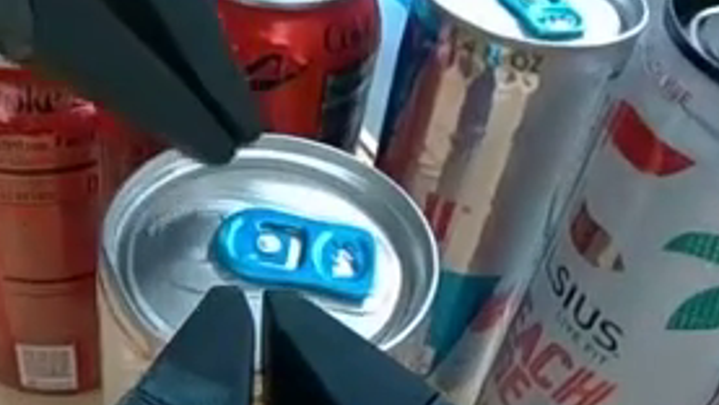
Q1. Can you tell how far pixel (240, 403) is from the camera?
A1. About 73 mm from the camera.

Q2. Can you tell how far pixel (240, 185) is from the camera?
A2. About 137 mm from the camera.

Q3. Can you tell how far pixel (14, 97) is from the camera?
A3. About 176 mm from the camera.

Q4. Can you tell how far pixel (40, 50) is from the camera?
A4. About 109 mm from the camera.

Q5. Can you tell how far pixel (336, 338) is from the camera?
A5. About 90 mm from the camera.

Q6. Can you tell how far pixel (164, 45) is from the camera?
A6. About 120 mm from the camera.

